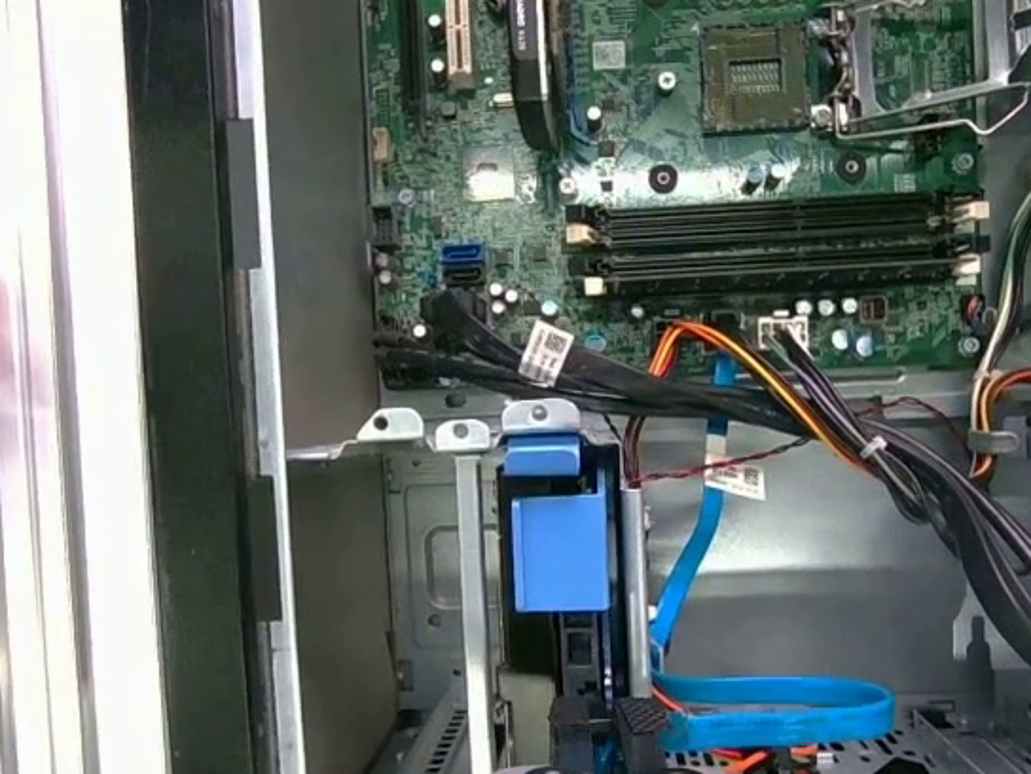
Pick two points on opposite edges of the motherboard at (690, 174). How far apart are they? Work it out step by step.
Physical span: about 24.7 cm
Edge pixels: (372, 174), (980, 174)
Apparent span = 980 - 372 = 608 px
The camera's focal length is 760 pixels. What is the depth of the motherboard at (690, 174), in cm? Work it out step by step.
Depth = focal length * physical span / apparent span = 760 * 24.7 / 608 = 30.9 cm
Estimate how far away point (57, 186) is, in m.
0.346
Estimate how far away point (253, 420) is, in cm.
16.3
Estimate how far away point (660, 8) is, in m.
0.304
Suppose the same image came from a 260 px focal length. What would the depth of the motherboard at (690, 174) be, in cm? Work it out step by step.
Depth = focal length * physical span / apparent span = 260 * 24.7 / 608 = 10.6 cm
